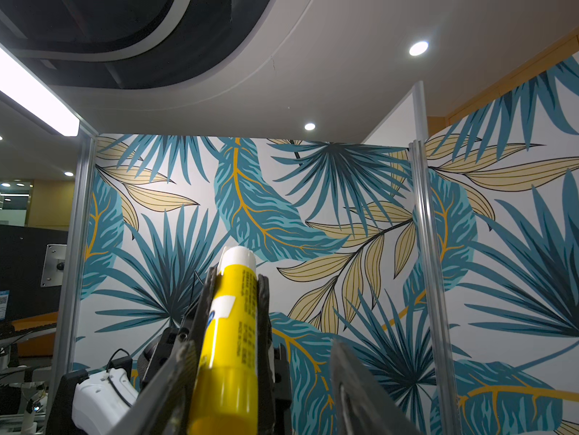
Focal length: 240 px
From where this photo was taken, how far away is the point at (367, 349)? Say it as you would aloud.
twenty-nine inches

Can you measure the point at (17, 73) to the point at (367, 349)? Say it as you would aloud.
thirty-eight inches

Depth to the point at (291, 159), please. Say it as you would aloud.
twenty-nine inches

